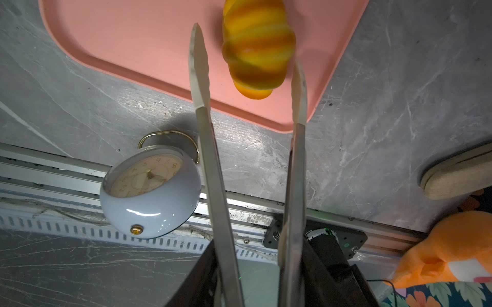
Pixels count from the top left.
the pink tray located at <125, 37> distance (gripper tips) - 20.9 cm.
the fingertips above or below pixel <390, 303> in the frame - Above.
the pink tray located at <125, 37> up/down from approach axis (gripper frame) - Up: 10.2 cm.
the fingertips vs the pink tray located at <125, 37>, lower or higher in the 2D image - Lower.
